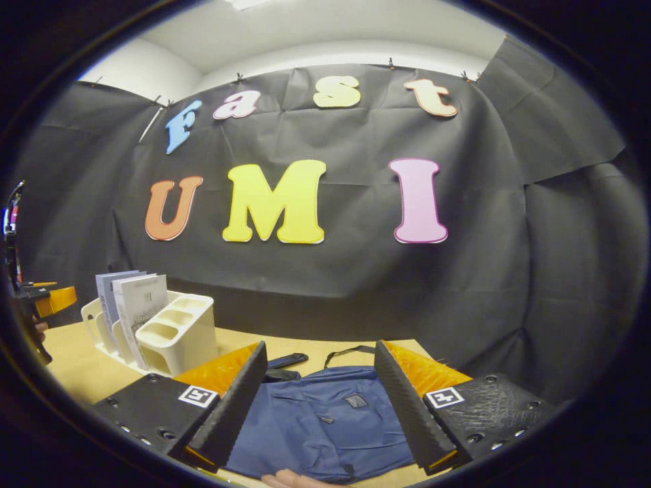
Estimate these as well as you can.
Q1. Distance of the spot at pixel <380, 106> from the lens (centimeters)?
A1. 69.2 centimeters

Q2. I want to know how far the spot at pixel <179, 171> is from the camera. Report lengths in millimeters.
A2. 789 millimeters

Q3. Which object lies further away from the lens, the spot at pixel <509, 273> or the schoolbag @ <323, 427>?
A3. The spot at pixel <509, 273>

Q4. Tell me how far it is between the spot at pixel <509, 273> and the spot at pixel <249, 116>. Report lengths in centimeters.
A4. 118.5 centimeters

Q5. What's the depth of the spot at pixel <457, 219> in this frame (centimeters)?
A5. 57.4 centimeters

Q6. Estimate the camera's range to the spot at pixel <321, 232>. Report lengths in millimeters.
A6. 651 millimeters

